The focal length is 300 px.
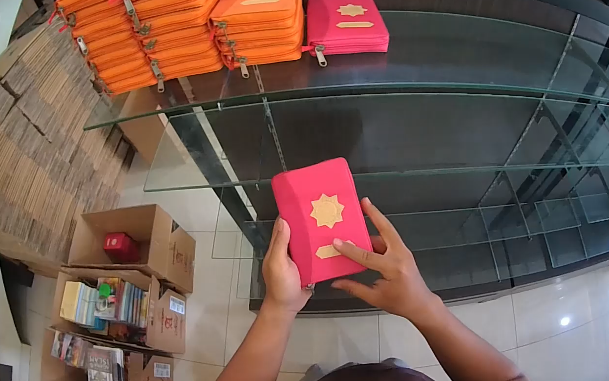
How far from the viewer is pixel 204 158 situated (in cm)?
79.6

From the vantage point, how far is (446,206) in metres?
1.071

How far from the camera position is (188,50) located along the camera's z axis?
0.353 m

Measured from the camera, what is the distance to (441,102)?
2.172ft

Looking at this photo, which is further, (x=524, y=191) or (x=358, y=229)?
(x=524, y=191)

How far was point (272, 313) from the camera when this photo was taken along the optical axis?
0.370 m

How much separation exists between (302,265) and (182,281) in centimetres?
137.2

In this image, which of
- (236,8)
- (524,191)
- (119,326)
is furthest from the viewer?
(119,326)

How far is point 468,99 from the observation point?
25.14 inches

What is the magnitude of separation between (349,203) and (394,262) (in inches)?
3.75

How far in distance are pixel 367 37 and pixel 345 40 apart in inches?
1.16

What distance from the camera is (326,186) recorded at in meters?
0.395

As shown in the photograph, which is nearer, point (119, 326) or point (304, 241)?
point (304, 241)

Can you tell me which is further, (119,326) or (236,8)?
(119,326)

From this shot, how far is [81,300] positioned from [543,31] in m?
2.051

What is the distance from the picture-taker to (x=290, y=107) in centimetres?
68.3

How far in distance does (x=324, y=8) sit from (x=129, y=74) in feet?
1.016

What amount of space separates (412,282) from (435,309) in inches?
2.30

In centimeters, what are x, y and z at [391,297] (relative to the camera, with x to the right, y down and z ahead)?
(10.9, 13.5, 35.3)

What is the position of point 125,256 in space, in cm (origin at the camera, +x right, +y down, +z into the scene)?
(-115.4, 42.7, 166.7)

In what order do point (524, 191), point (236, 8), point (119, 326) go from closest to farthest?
point (236, 8), point (524, 191), point (119, 326)

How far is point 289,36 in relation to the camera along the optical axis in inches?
13.47

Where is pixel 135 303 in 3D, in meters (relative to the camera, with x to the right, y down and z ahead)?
(-0.919, 0.620, 1.378)
